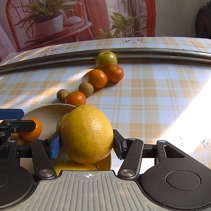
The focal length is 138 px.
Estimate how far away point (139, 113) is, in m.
0.214
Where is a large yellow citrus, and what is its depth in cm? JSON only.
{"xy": [87, 133], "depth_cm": 11.0}
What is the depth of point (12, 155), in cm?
6.8
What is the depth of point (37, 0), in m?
0.493
